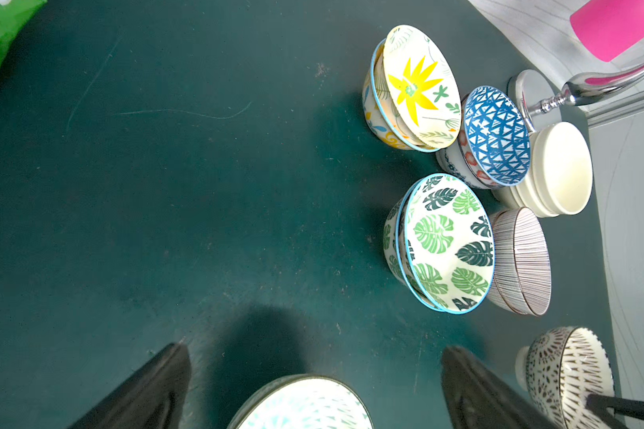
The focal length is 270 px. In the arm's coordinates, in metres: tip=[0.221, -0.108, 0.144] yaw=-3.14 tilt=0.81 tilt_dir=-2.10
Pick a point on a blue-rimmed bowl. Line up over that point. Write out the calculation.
Blue-rimmed bowl: at (494, 144)
Going straight down, the gripper lands at: (236, 311)
Offset right in the image ≈ 0.322 m
Offset up in the image ≈ 0.185 m
Image right, in the arm's axes = (cos(yaw), sin(yaw)) = (cos(-3.14), sin(-3.14)) = (-1.000, -0.002)
Image up, in the arm's axes = (-sin(yaw), cos(yaw)) = (0.002, -1.000)
Move = offset right × image right + offset up × image up = 0.322 × (-1.000, -0.002) + 0.185 × (0.002, -1.000) = (-0.322, -0.186) m
Target = tip + move = (0.221, -0.108) + (-0.322, -0.186) = (-0.101, -0.294) m
Distance to move = √((-0.322)² + (-0.186)²) = 0.372 m
Lined up to begin with (within 0.02 m)? 0.372 ≥ 0.02, so no
